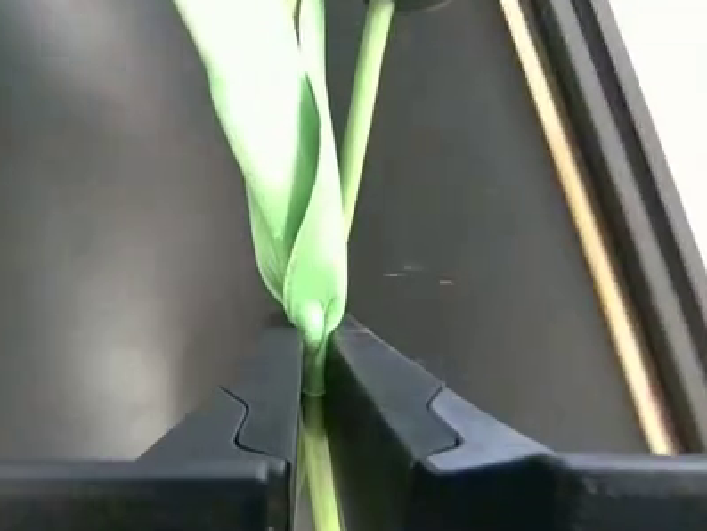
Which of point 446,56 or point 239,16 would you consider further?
point 446,56

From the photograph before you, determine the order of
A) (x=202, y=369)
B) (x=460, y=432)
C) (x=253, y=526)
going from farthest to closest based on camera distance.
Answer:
(x=202, y=369)
(x=460, y=432)
(x=253, y=526)

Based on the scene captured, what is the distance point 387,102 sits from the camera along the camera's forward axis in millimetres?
237

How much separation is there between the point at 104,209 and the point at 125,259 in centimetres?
2.2

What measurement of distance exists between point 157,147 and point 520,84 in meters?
0.15

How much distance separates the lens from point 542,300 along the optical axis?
0.24m

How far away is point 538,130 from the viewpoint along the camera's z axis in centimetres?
24.2

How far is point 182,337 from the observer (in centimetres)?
22.1

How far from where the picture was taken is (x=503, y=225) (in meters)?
0.24

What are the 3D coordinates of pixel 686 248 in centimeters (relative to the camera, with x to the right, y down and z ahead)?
(12.1, -0.6, 23.3)

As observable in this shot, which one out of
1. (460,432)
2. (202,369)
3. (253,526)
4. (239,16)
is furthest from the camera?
(202,369)

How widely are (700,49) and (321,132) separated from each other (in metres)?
0.21

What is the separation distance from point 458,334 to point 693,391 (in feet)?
0.27

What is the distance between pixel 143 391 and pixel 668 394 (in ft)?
0.64

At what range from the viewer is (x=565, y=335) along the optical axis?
9.28 inches

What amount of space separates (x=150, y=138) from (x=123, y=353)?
3.44 inches

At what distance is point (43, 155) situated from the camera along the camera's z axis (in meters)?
0.22

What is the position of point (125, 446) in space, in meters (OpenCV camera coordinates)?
(-0.088, 0.070, 0.215)

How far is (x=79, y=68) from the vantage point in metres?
0.23

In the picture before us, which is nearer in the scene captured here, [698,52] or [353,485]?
[353,485]

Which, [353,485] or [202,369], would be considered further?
[202,369]

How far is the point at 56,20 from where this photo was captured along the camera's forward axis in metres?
0.23

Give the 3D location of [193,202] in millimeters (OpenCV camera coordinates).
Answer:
(-64, -25, 226)
